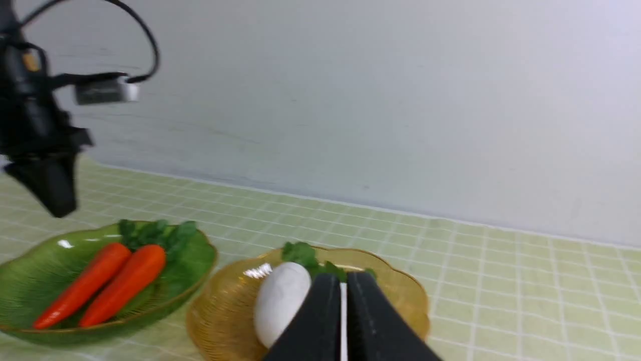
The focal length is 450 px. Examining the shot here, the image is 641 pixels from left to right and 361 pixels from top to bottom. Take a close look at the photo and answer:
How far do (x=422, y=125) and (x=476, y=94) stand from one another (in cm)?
9.7

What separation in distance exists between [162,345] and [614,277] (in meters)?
0.577

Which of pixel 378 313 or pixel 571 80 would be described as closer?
pixel 378 313

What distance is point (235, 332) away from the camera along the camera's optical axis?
48.2 cm

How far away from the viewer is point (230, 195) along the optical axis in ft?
2.878

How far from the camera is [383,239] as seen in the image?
71.0 cm

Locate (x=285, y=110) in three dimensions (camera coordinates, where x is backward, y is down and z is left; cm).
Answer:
(-83.2, -14.3, 8.2)

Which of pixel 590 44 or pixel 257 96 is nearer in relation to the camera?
pixel 590 44

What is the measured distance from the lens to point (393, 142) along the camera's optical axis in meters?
0.780

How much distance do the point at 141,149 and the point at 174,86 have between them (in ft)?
0.571

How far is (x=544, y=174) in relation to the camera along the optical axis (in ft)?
2.342

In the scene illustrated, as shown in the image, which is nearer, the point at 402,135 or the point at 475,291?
the point at 475,291

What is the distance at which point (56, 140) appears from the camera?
1.398 feet

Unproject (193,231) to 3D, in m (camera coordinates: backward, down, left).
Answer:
(-0.631, 0.059, 0.189)

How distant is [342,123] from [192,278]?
382mm

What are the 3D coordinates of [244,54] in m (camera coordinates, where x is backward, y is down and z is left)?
(-0.820, -0.242, 0.154)

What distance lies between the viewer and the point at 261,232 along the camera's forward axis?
726mm

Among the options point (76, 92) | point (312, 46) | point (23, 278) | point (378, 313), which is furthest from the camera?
point (312, 46)

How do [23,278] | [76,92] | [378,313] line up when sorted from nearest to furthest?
1. [378,313]
2. [76,92]
3. [23,278]

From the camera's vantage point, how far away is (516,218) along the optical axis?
2.478 ft

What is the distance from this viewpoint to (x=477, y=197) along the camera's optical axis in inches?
30.09

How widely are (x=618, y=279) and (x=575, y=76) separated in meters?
0.285

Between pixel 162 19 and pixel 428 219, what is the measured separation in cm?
61.2
